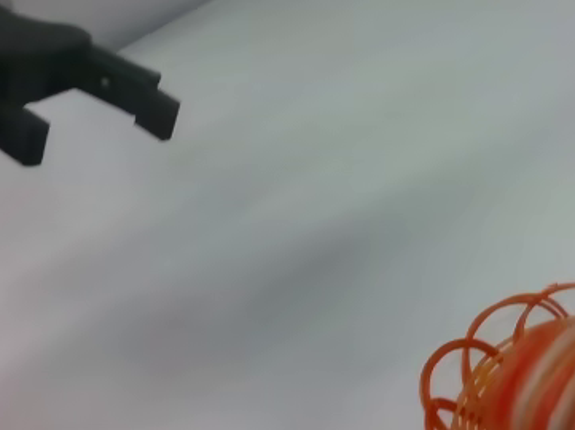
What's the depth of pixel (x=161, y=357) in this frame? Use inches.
21.3 inches
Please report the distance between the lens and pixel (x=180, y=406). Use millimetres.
505 millimetres
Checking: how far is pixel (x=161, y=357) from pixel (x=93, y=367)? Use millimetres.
44 millimetres
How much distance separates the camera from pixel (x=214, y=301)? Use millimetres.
558 millimetres
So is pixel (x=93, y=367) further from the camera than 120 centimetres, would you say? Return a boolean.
false
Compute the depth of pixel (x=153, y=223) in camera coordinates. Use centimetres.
64.9 centimetres
